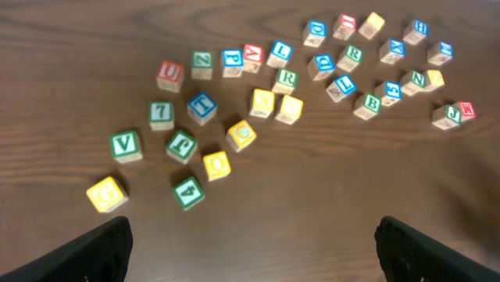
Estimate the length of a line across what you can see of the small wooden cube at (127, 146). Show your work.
Physical size ≈ 3.2 cm
Endpoints: (112, 150), (139, 143)
Size in pixels = √((139 - 112)² + (150 - 143)²) = 28 px
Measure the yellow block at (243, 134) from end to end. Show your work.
Physical size ≈ 3.3 cm
Endpoints: (236, 124), (249, 143)
Size in pixels = √((249 - 236)² + (143 - 124)²) = 23 px
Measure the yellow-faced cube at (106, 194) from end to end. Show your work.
Physical size ≈ 3.6 cm
Endpoints: (98, 182), (115, 208)
Size in pixels = √((115 - 98)² + (208 - 182)²) = 31 px
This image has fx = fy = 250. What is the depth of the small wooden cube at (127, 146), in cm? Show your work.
Distance from the camera = focal length · physical size / size in pixels = 250 · 3.2 / 28 = 28.6 cm
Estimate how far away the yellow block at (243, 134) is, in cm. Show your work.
Distance from the camera = focal length · physical size / size in pixels = 250 · 3.3 / 23 = 35.9 cm
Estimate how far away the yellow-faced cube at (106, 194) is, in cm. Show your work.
Distance from the camera = focal length · physical size / size in pixels = 250 · 3.6 / 31 = 29.0 cm
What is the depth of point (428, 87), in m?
0.47
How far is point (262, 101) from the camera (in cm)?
37.2
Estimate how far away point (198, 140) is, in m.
0.36
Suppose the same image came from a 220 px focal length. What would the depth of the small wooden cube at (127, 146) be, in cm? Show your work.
Distance from the camera = focal length · physical size / size in pixels = 220 · 3.2 / 28 = 25.1 cm
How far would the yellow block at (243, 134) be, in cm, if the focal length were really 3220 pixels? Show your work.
Distance from the camera = focal length · physical size / size in pixels = 3220 · 3.3 / 23 = 462.0 cm
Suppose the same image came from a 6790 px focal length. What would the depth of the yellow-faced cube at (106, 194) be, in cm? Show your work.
Distance from the camera = focal length · physical size / size in pixels = 6790 · 3.6 / 31 = 788.5 cm
